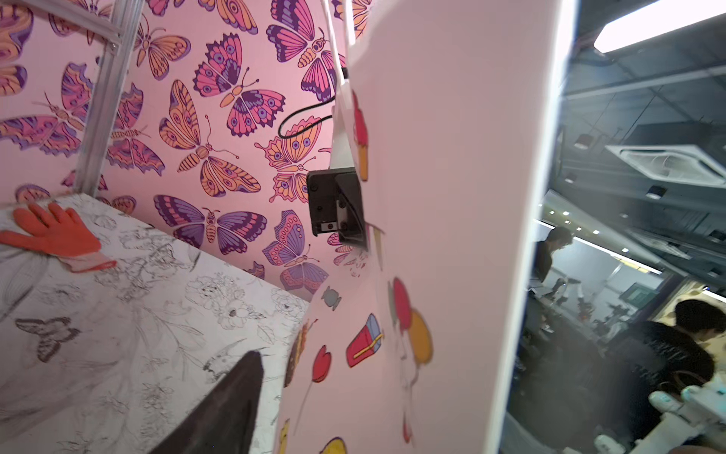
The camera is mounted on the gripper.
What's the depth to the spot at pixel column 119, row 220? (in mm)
658 millimeters
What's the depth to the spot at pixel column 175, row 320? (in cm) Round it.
50 centimeters
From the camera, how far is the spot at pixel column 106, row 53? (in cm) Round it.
60 centimeters
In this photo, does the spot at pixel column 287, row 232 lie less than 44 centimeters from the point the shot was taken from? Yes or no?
No
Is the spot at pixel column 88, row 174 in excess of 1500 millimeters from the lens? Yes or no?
No
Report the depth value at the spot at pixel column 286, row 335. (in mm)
606 millimeters
